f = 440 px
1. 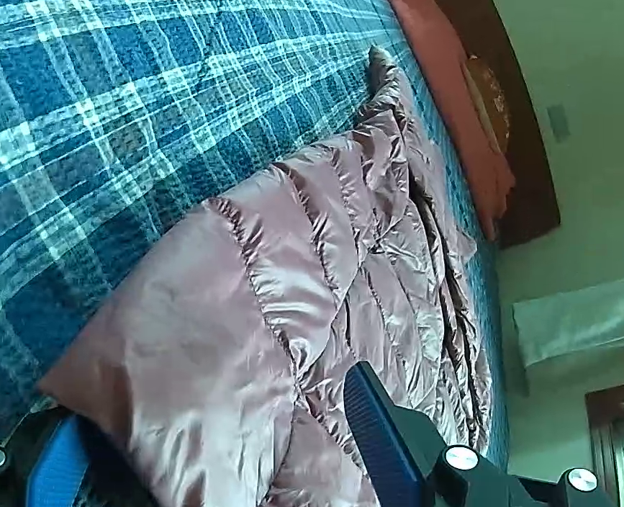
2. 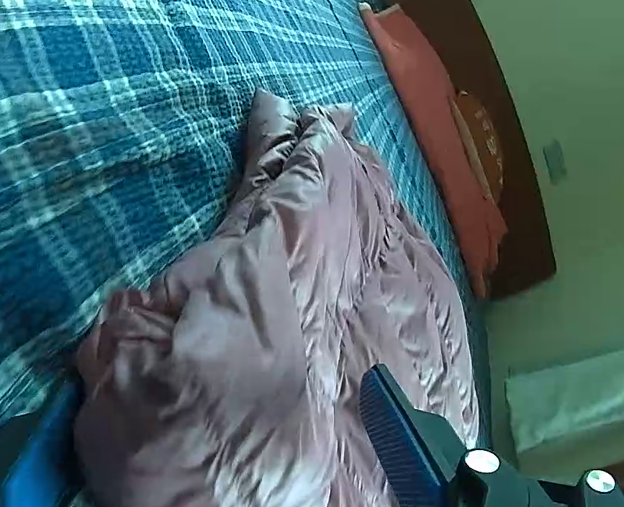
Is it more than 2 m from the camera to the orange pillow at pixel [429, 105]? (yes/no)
No.
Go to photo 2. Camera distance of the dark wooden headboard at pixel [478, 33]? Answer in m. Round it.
Looks like 1.6 m.
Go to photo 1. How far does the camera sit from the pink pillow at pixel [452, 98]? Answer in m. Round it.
It's roughly 1.4 m from the lens.
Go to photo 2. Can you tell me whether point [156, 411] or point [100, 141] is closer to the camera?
Going with point [156, 411].
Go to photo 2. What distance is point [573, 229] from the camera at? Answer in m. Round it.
The camera is 1.9 m from point [573, 229].
